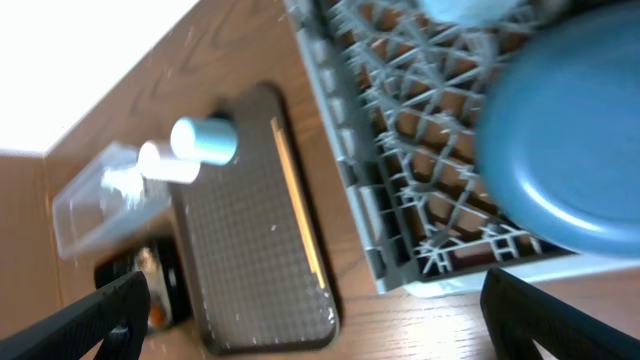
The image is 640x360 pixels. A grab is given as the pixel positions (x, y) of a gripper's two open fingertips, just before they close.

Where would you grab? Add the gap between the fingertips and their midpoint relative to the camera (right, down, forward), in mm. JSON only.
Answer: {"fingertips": [[156, 136], [161, 183]], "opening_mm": 83, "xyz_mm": [-277, -33, 566]}

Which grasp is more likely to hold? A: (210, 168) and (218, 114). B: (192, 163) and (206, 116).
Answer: B

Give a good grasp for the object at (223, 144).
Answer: [[197, 166], [203, 113]]

